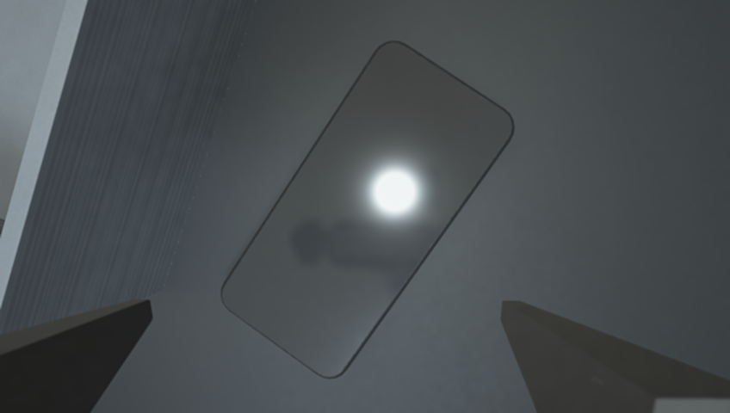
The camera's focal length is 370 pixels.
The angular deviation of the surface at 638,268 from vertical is 90°.
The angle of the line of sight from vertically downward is 6°.
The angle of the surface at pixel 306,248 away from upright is 90°.
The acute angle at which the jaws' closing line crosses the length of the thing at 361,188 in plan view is 56°.
